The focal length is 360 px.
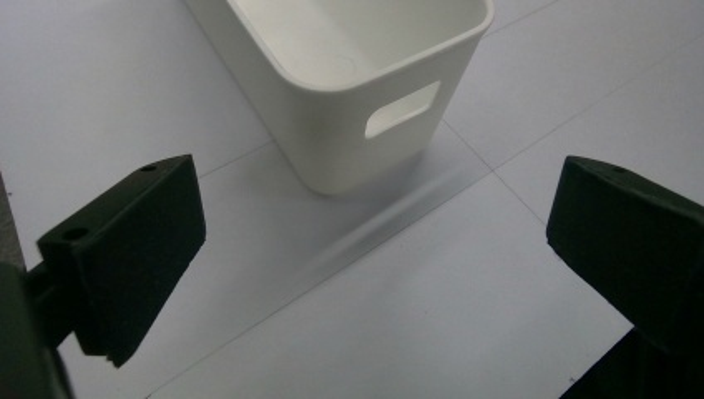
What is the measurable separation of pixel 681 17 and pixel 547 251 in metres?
0.261

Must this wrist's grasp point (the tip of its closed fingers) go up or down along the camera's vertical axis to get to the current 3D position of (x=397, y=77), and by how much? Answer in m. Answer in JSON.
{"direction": "up", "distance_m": 0.041}

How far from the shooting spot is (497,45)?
0.275 m

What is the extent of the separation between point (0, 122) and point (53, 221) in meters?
0.089

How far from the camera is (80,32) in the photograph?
26.7 cm

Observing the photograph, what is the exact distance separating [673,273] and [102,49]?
0.333 meters

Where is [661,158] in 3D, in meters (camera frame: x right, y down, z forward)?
(0.200, -0.027, 0.231)

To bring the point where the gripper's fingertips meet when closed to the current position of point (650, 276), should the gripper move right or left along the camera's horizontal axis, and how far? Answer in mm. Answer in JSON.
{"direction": "right", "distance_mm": 50}

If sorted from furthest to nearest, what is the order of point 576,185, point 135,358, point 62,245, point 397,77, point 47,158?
point 47,158, point 135,358, point 397,77, point 576,185, point 62,245

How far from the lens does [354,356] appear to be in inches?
6.75

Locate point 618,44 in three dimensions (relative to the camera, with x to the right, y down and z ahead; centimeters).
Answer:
(20.9, -12.2, 28.0)

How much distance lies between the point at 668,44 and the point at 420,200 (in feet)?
0.826

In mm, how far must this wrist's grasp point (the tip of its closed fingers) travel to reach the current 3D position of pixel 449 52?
71

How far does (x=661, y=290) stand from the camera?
0.063 m

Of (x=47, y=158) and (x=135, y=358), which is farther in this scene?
(x=47, y=158)

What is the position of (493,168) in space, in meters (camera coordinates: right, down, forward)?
(0.088, -0.019, 0.224)

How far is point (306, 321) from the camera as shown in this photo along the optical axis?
0.585 feet

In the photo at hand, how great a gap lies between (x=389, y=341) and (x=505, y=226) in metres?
0.093

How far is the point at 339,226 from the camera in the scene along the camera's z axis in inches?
7.97

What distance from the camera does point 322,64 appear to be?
0.848 ft

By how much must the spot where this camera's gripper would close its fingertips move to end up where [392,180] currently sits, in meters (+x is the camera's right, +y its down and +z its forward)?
(0.020, -0.007, 0.110)

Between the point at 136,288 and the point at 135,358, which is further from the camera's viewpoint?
the point at 135,358

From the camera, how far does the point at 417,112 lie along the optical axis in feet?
0.574

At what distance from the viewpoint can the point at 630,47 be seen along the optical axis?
0.279 metres

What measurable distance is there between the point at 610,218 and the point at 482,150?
16.3 centimetres

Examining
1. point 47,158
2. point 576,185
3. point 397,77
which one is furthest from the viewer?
point 47,158

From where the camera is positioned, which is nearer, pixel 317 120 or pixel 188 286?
pixel 317 120
